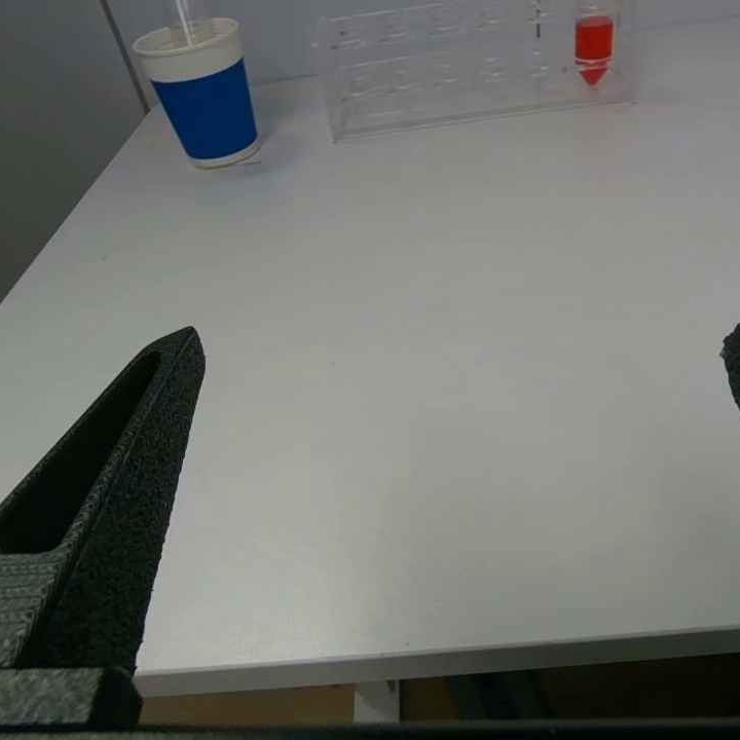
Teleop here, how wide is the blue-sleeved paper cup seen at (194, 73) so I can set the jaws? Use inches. 2.6 inches
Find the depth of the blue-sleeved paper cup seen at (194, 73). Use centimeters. 47.6 centimeters
